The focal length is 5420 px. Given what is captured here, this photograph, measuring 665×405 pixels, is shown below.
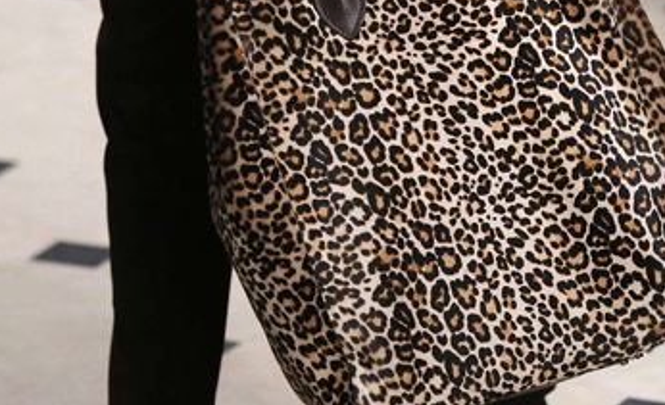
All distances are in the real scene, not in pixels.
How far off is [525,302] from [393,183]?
0.65 ft

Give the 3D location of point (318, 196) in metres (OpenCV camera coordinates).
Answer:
(-0.01, -0.01, 5.53)

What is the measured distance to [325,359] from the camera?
5581 mm

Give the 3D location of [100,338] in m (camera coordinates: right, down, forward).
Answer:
(-0.35, 0.21, 8.25)

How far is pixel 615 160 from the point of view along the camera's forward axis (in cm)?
565

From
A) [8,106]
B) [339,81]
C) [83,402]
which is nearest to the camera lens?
[339,81]

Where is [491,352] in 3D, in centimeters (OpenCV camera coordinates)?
(16, 16, 562)

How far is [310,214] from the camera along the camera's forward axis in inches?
218

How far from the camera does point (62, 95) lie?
34.2 ft

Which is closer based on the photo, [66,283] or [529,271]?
[529,271]

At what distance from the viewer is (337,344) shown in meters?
5.56

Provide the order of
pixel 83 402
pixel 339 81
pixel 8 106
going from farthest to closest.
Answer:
pixel 8 106 → pixel 83 402 → pixel 339 81

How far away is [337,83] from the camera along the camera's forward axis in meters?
5.53

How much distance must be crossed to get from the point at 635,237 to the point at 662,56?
0.36 metres

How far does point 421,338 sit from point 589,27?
385 millimetres

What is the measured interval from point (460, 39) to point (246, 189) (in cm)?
27

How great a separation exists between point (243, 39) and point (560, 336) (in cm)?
46

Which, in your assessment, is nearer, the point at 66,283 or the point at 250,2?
the point at 250,2

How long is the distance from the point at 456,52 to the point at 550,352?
1.08 feet

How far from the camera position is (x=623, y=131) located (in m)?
5.67

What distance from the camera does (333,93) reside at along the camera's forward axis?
553cm

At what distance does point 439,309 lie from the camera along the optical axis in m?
5.59

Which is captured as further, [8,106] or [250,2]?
[8,106]
